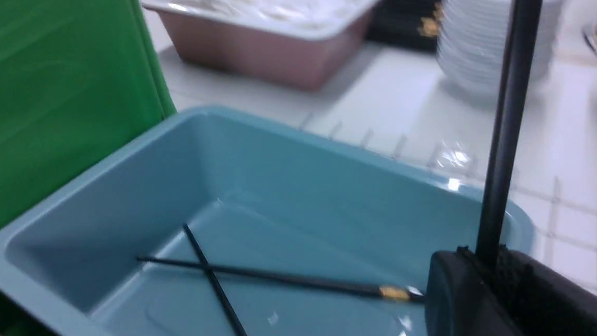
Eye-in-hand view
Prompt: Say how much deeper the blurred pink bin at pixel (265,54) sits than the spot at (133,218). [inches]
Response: The extra depth of the blurred pink bin at pixel (265,54) over the spot at (133,218) is 8.8in.

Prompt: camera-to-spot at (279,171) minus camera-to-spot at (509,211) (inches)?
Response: The depth of the spot at (279,171) minus the depth of the spot at (509,211) comes out to 4.0in.

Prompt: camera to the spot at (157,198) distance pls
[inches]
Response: The spot at (157,198) sits 16.3in from the camera.

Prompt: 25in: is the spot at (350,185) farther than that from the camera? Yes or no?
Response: no

